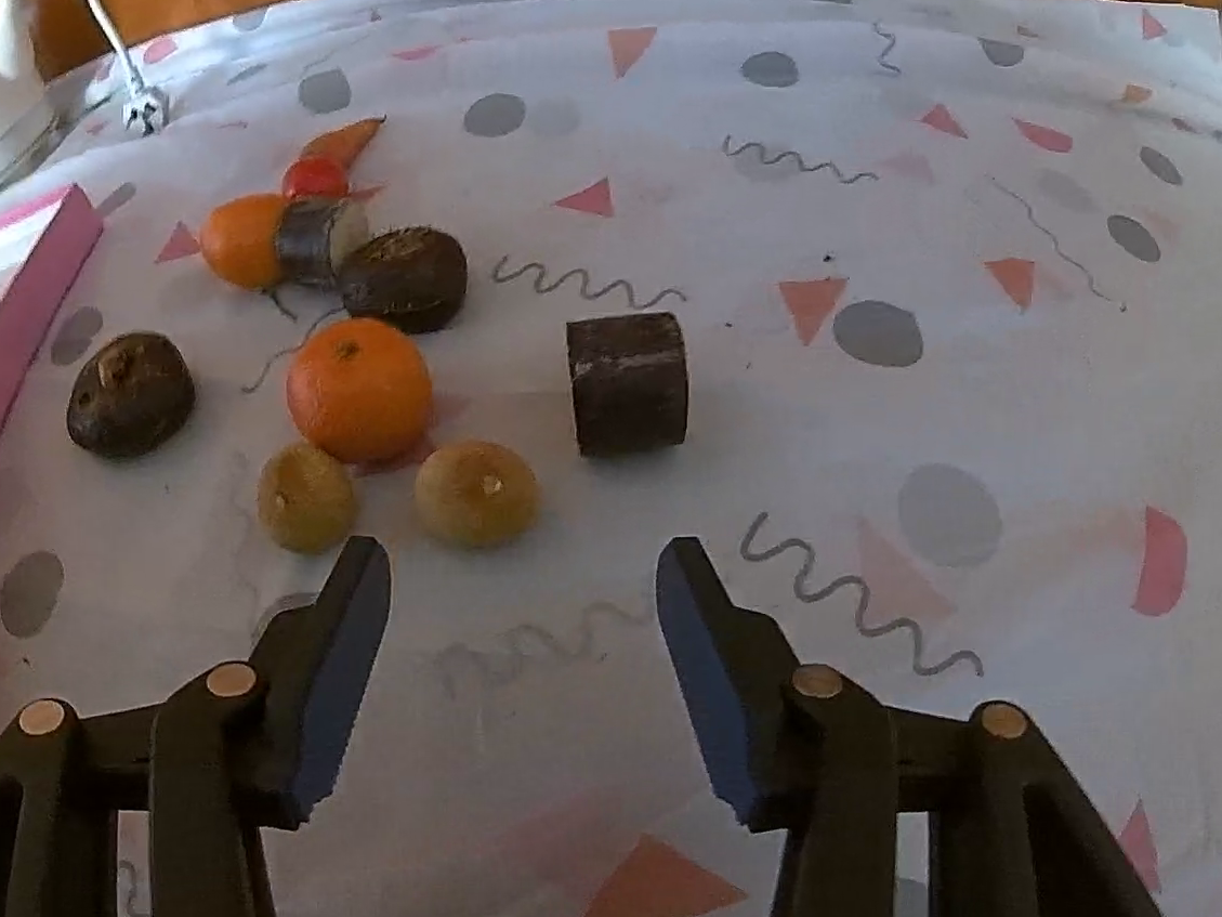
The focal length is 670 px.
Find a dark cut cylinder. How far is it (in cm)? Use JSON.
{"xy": [628, 385], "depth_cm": 15.2}
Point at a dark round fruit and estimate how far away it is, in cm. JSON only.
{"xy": [130, 394], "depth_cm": 18.4}
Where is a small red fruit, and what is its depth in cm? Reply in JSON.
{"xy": [316, 178], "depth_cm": 25.8}
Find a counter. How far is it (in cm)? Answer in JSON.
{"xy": [1023, 224], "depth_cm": 20.8}
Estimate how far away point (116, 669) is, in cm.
14.3
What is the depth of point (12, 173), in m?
0.402
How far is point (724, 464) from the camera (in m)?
0.166
